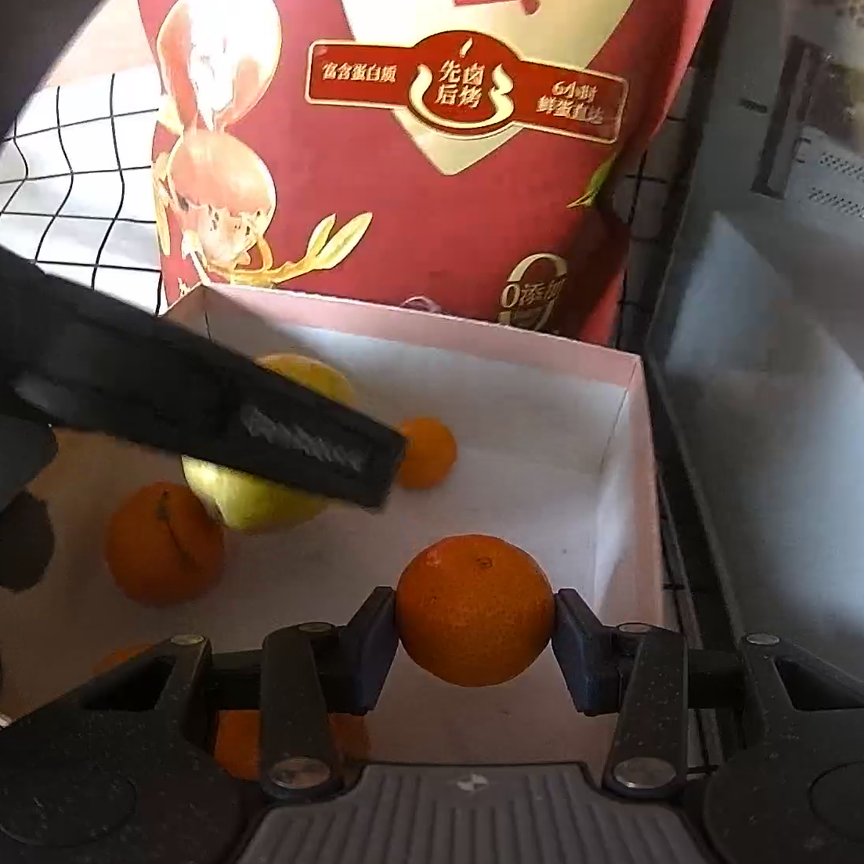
Is the width of the small orange at (472, 598) too great for fingers that open to 4.5 cm? (Y/N)
Answer: N
State whether the small orange at (472, 598) lies to the right or left of the green fruit at (246, 502) as seen in the image.
Answer: right
To get to the pink box at (546, 417) in this view, which way must the green fruit at (246, 502) slide, left or right?
Answer: right
For the pink box at (546, 417) to reach the small orange at (472, 598), which depth direction relative to the camera is needed: farther or closer?
Answer: closer
